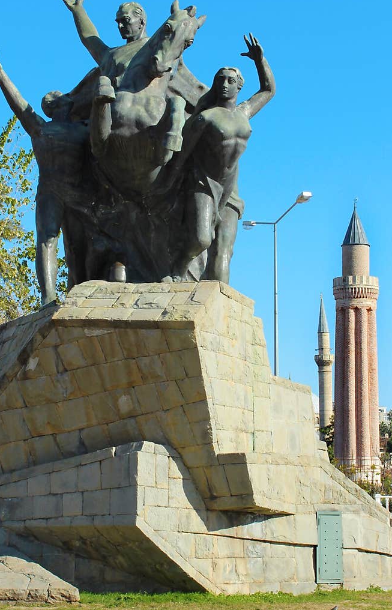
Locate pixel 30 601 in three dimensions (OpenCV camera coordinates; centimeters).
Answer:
(-185, 332, 1174)

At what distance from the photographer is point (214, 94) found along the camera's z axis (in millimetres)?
13598

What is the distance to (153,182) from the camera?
46.0ft

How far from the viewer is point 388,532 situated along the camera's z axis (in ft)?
49.6

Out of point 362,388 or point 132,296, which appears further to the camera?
point 362,388

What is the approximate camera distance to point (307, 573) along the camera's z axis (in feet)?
44.9

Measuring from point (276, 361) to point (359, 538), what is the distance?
39.0ft

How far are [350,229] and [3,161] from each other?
55473 mm

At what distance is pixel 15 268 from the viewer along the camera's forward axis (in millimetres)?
28369

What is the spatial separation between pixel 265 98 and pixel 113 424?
4956 millimetres

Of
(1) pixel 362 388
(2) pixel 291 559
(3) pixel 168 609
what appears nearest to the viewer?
(3) pixel 168 609

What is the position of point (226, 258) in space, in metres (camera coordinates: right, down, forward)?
(0.41, -0.63, 14.09)

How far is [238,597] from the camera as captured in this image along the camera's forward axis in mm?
12310

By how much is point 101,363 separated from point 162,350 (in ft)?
2.69

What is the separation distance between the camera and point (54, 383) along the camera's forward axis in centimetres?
1280

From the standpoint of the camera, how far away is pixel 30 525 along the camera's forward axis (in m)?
12.9

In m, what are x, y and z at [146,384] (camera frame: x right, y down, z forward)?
(-0.58, 0.93, 12.28)

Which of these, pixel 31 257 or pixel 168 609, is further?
pixel 31 257

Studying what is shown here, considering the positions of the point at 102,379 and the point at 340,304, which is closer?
the point at 102,379

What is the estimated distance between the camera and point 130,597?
12.1 m

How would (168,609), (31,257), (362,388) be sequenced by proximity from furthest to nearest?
(362,388)
(31,257)
(168,609)

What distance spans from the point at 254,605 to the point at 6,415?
397 centimetres

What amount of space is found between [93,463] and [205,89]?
5.86 metres
